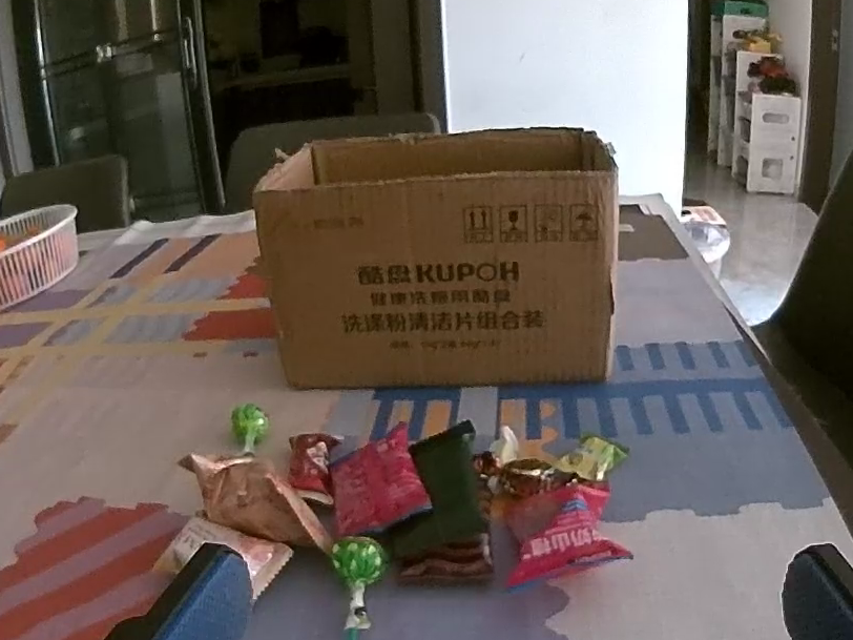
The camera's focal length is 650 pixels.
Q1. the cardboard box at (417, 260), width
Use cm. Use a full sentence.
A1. Measured across, the cardboard box at (417, 260) comes to 23.1 cm.

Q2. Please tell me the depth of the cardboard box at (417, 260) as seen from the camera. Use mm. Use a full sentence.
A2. Relative to the camera, the cardboard box at (417, 260) sits at a depth of 401 mm.

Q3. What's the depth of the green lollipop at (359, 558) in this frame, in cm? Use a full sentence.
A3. Seen from the camera, the green lollipop at (359, 558) lies at a depth of 28.6 cm.

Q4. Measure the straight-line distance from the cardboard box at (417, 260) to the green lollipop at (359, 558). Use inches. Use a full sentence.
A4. A straight line from the cardboard box at (417, 260) to the green lollipop at (359, 558) would be 7.6 in long.

